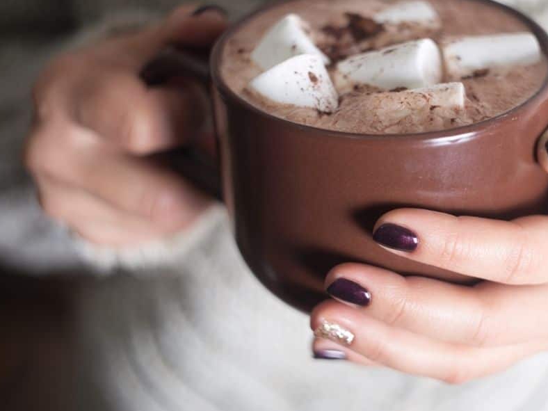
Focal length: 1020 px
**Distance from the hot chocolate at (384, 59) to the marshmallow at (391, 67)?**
0.4 centimetres

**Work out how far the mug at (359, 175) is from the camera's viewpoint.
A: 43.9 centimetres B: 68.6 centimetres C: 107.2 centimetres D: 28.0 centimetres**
D

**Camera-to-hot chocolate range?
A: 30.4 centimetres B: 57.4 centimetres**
A

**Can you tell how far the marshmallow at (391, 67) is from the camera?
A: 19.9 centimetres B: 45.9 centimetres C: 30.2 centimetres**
C

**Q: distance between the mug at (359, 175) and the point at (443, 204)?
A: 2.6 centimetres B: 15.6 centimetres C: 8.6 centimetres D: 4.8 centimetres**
A

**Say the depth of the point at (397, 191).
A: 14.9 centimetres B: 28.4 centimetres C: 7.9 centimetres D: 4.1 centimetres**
B

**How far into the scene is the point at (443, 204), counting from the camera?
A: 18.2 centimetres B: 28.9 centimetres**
B

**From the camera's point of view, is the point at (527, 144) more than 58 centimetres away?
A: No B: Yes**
A

